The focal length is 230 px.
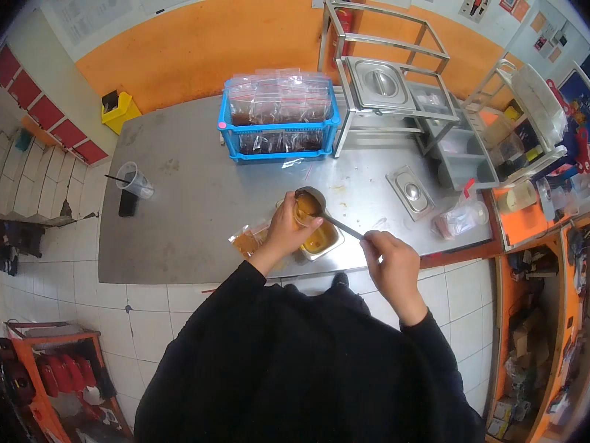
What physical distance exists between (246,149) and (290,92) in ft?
0.749

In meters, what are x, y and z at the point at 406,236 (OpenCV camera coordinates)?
(0.342, 0.047, 0.637)

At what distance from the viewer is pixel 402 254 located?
0.955ft

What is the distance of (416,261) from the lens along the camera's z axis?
303mm

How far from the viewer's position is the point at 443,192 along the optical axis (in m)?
0.686

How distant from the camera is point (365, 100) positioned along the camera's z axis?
49.2 centimetres

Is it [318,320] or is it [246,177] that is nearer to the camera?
[318,320]

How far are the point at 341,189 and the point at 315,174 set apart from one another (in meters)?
0.094

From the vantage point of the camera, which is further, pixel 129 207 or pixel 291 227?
pixel 129 207

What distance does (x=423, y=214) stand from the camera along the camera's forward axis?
649 mm

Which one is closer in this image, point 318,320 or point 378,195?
point 318,320

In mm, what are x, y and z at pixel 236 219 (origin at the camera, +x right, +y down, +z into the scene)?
(-168, -6, 638)

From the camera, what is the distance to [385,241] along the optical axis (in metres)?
0.306

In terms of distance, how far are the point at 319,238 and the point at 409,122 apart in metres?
0.566

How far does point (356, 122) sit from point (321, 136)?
241 millimetres

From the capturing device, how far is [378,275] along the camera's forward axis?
31.4cm

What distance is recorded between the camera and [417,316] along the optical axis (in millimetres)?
289

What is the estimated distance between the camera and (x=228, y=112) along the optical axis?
1.736 ft

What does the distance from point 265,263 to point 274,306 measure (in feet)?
0.263

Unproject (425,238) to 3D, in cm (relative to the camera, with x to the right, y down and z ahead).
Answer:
(41.3, 5.3, 63.0)

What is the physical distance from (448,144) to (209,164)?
0.848m
